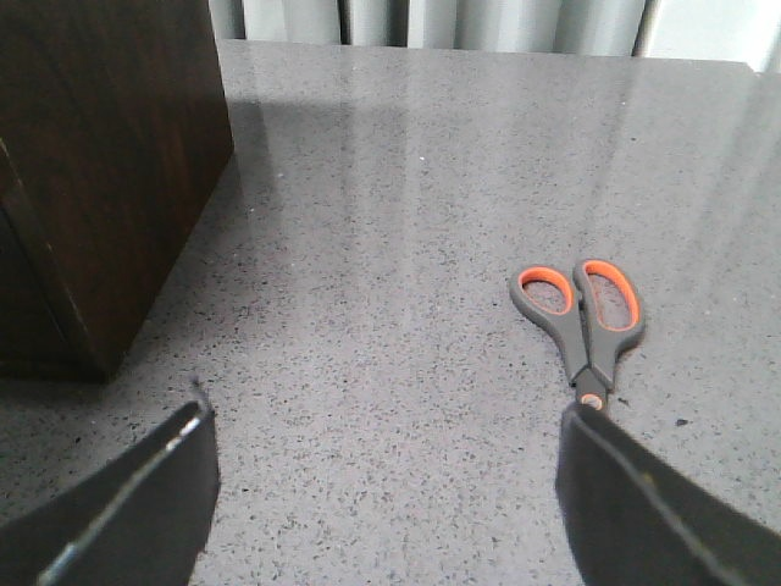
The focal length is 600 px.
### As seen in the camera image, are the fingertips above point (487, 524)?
yes

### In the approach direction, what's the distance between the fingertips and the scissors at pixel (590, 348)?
20.2 cm

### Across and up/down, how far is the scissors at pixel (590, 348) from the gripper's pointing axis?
11.2 cm to the right, 8.3 cm down

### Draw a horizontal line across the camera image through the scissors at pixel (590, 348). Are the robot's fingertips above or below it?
below

